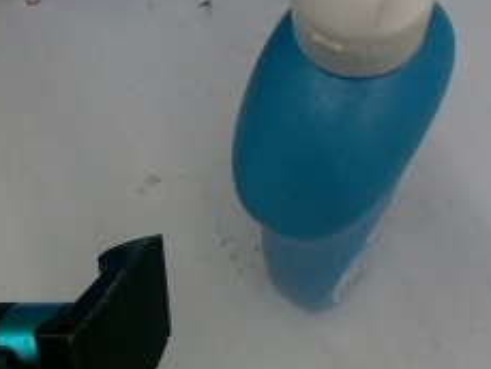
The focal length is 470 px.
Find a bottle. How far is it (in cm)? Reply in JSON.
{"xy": [350, 76], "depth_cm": 11.0}
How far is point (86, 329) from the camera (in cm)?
6.7
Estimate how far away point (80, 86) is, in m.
0.326
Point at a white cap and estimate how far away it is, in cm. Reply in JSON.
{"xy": [361, 13], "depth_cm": 9.8}
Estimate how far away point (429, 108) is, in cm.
12.4
